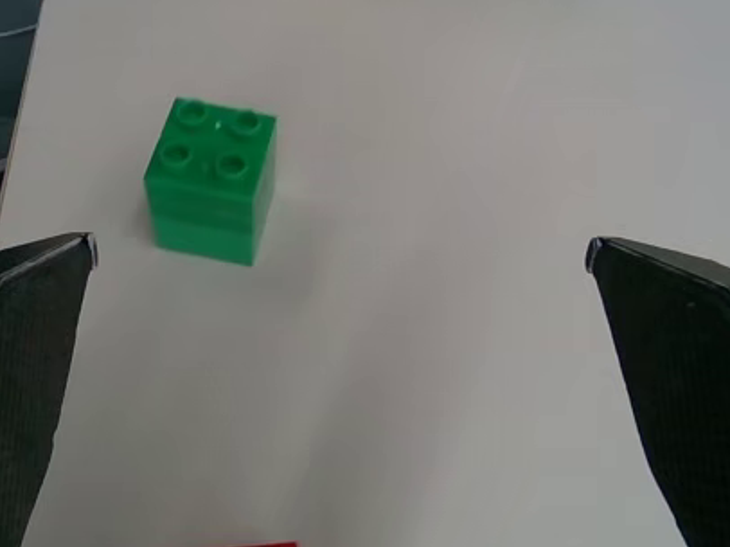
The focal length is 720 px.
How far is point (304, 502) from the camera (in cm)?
17.9
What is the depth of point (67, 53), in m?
0.268
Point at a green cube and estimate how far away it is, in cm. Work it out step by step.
Position in the image: (211, 164)
Opposite edges: (194, 252), (224, 107)
Apparent span = √((224 − 194)² + (252 − 107)²) = 148 px
Real span ≈ 4.4 cm
Distance from the camera = focal length × real span / apparent span = 720 × 4.4 / 148 = 21.4 cm
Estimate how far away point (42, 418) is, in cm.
8.1
